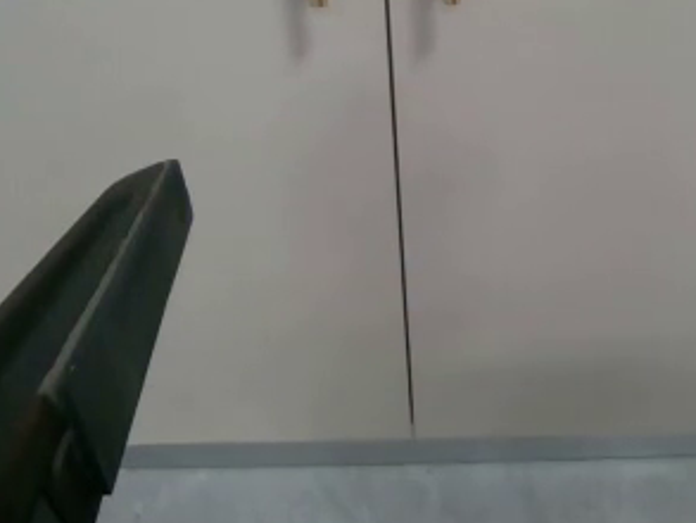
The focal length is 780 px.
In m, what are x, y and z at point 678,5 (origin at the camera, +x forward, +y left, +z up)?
(0.461, -0.208, 0.161)

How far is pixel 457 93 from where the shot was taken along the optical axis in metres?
0.51

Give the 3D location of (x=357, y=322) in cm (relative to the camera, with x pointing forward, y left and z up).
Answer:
(65.7, -1.0, -5.0)

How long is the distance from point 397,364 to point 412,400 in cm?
5.0

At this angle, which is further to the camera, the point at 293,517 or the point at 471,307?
the point at 293,517

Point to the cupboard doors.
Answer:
(412,136)

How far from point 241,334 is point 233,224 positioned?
0.12m

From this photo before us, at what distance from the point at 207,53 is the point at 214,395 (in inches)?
13.40

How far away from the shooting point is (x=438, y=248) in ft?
1.98

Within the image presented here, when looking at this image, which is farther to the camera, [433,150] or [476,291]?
[476,291]

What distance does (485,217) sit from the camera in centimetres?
57.8

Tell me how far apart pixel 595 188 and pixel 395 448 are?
14.66 inches

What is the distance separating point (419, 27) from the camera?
1.590ft

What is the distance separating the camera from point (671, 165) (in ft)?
1.76

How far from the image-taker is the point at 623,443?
2.589 feet

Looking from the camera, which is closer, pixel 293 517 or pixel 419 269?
pixel 419 269

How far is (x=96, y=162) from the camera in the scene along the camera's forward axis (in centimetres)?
57.0

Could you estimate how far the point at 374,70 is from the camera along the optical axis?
0.51 m
